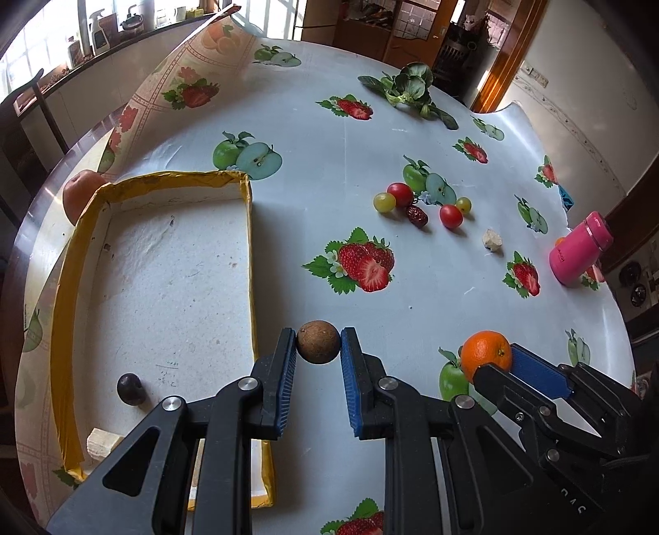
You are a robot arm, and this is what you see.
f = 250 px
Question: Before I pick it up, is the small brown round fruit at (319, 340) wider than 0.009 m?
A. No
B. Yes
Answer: B.

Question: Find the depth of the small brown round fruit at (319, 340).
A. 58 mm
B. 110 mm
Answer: B.

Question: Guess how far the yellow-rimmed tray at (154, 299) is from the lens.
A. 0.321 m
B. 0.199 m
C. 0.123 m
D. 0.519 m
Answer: B.

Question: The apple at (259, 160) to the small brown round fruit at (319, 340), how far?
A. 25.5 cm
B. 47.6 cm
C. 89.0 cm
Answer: A.

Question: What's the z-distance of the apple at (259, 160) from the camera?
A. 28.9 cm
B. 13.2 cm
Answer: A.

